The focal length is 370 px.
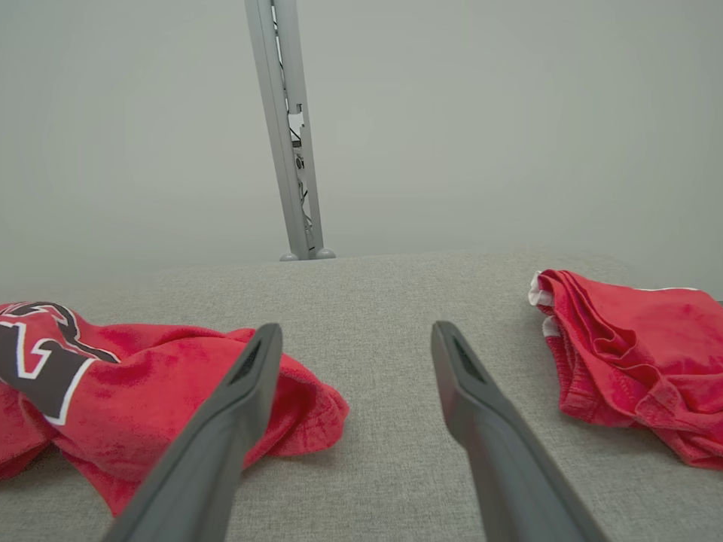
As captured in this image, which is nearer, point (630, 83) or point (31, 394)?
point (31, 394)

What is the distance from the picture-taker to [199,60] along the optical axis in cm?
58.7

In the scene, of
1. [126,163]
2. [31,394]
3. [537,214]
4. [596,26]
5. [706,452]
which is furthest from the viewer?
[537,214]

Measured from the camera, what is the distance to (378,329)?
30.9 cm

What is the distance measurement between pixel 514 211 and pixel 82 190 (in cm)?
80.1

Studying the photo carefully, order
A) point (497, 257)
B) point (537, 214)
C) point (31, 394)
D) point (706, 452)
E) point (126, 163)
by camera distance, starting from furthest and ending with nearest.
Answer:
point (537, 214)
point (126, 163)
point (497, 257)
point (706, 452)
point (31, 394)

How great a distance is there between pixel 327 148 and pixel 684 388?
0.59m

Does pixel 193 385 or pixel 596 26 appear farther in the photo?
pixel 596 26

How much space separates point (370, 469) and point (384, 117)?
1.878ft

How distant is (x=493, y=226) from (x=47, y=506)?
0.73 m

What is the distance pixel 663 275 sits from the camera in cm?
79.2

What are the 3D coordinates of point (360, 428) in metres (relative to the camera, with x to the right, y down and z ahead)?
(-0.001, 0.097, 0.222)

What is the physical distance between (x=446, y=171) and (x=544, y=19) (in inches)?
10.01

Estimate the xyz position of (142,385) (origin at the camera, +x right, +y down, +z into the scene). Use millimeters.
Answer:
(-100, 52, 162)

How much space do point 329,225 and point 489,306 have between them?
0.44 metres

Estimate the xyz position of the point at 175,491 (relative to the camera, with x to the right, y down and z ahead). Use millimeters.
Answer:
(-30, 36, 56)

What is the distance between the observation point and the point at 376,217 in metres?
0.72

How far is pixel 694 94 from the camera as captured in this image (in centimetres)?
62.9

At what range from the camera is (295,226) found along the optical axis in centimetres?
72.0

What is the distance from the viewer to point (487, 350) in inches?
11.08

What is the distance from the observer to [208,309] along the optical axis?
34.8 centimetres

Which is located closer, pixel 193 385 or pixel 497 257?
pixel 193 385

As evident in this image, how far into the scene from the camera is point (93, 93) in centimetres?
59.8
